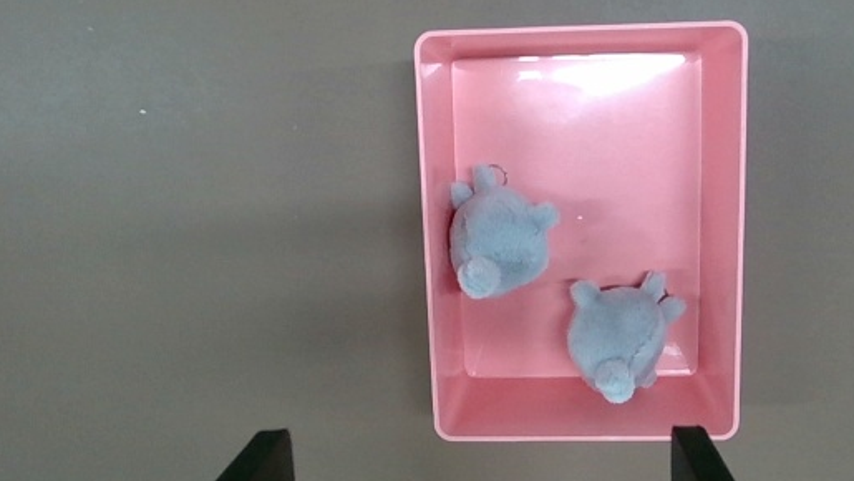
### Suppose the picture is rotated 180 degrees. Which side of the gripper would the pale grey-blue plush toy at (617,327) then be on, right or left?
Left.

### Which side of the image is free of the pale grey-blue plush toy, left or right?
Left.

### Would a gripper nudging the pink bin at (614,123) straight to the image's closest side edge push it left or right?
Right.

